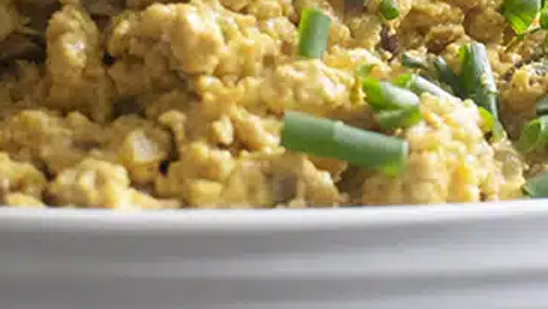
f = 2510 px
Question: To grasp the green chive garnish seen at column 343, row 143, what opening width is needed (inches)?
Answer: 0.2 in

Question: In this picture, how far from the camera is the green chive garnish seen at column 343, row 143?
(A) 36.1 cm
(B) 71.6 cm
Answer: (A) 36.1 cm

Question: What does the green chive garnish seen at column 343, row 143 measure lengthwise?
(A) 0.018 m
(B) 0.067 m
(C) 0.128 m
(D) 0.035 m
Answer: (A) 0.018 m

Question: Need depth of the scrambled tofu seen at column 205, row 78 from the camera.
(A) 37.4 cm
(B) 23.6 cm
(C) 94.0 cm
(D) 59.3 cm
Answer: (A) 37.4 cm

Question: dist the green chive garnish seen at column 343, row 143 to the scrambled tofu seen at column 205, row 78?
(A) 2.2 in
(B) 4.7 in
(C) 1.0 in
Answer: (C) 1.0 in

